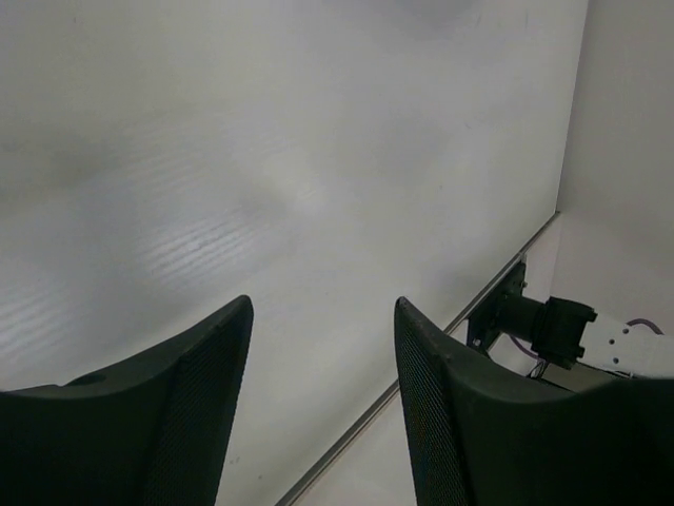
Comparing the point at (428, 250) and the point at (87, 43), the more distant object is the point at (428, 250).
Comparing the point at (231, 127) and the point at (544, 258), the more distant object is the point at (544, 258).
Comparing the point at (256, 219) and the point at (297, 297), the more distant object is the point at (297, 297).
As far as I can tell, the point at (289, 193) is 268 mm from the camera.
